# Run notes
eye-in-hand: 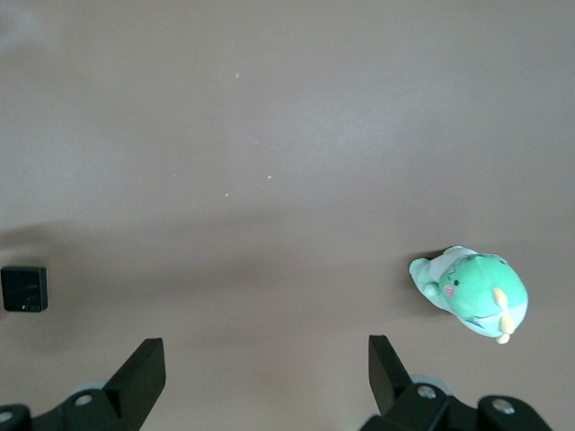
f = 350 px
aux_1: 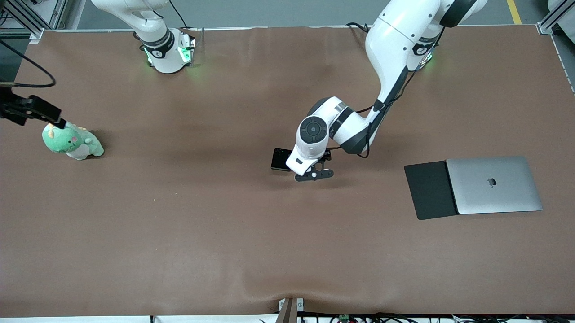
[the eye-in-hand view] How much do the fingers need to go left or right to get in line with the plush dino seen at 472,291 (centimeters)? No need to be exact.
25 cm to the right
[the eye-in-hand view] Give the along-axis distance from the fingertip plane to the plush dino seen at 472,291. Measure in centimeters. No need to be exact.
28 cm
